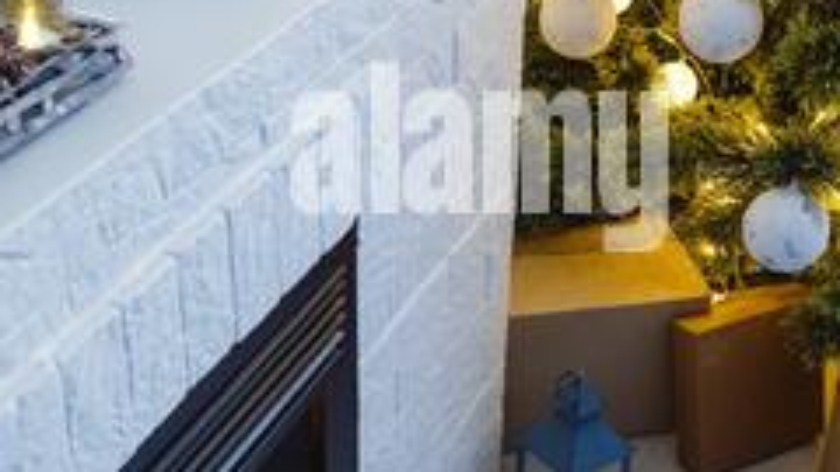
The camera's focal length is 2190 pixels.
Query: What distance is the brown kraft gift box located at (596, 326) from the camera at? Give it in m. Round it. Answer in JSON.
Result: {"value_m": 3.05}
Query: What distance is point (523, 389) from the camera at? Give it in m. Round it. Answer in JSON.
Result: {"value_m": 3.09}
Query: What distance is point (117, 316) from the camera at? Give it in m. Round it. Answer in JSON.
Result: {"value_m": 2.07}
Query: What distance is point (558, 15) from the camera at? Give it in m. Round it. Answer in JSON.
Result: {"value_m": 2.99}
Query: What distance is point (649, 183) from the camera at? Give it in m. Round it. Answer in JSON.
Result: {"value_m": 3.12}
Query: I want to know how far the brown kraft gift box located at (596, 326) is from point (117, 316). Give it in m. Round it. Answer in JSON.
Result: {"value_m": 1.11}
